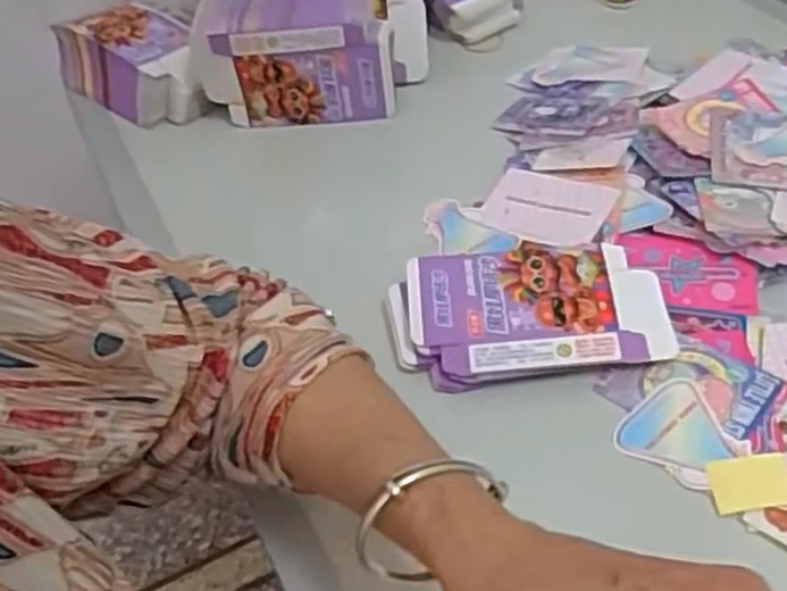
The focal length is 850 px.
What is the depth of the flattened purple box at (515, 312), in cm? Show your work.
Edges: (389, 325), (663, 294)
True size ≈ 16.2 cm
Apparent size = √((663 - 389)² + (325 - 294)²) = 276 px
Depth = focal length × true size / apparent size = 850 × 16.2 / 276 = 49.9 cm
